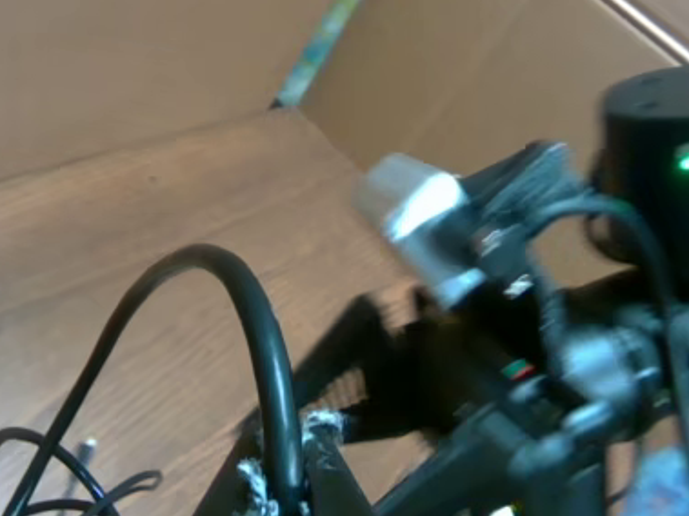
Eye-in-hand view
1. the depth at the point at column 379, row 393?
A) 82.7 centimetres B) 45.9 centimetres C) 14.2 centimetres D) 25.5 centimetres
D)
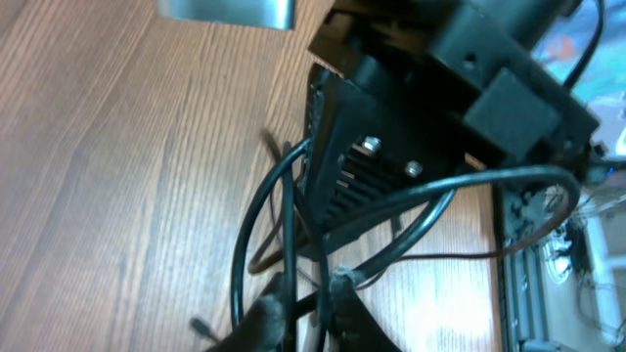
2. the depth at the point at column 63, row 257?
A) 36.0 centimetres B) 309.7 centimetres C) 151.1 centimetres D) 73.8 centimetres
A)
